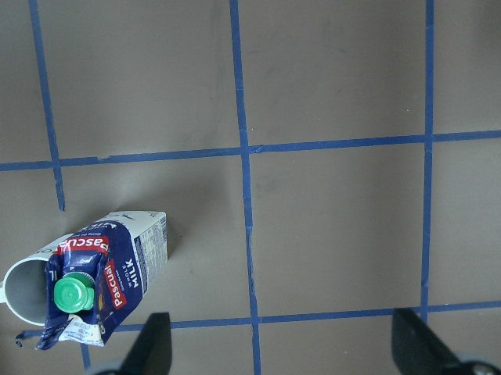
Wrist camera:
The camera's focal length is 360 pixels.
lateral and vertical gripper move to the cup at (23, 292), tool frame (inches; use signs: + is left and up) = (10.9, -3.7)
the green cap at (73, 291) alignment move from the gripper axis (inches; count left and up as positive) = (6.2, -1.6)
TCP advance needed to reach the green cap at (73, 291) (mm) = 131
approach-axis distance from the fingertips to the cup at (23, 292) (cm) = 25.1
